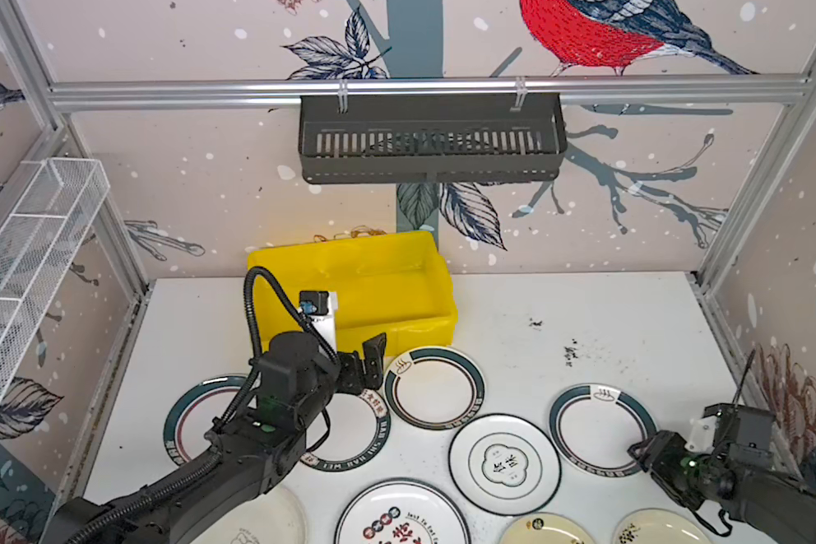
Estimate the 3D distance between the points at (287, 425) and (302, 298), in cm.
16.5
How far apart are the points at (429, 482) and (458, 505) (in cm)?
5.8
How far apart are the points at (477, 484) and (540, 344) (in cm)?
32.9
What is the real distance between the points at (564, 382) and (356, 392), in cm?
46.4
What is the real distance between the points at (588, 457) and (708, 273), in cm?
55.2
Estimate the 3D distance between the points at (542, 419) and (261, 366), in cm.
55.5
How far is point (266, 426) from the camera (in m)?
0.68
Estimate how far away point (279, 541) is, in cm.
88.8
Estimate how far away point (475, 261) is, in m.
1.27
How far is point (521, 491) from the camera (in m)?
0.94
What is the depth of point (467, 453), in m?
0.98
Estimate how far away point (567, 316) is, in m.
1.20
